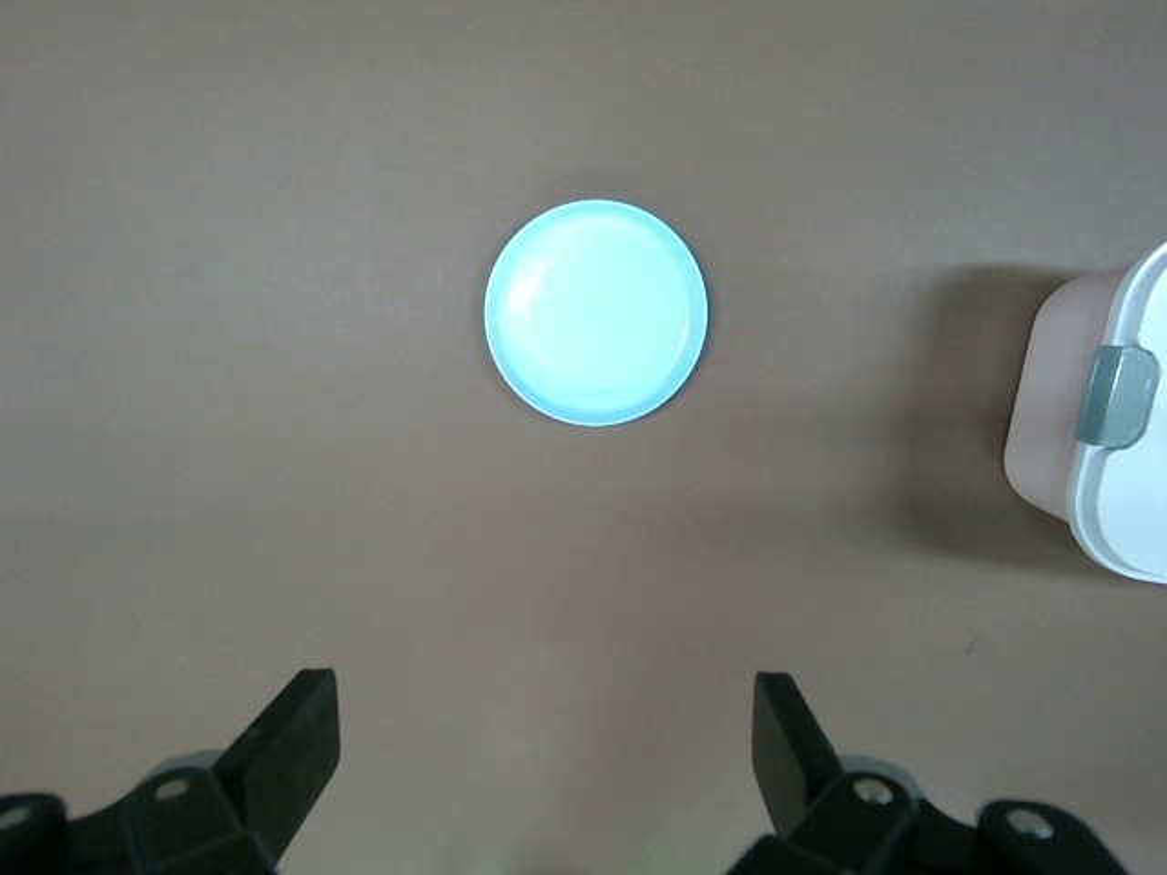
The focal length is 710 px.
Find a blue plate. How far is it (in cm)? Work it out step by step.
Location: (597, 308)
Edge pixels: (596, 201), (596, 425)
Span in the image = 425 − 201 = 224 px
Real span ≈ 18.6 cm
Depth = focal length × real span / span in the image = 710 × 18.6 / 224 = 59.0 cm
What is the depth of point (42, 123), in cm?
59.5
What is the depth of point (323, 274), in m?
0.608
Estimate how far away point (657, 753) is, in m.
0.667
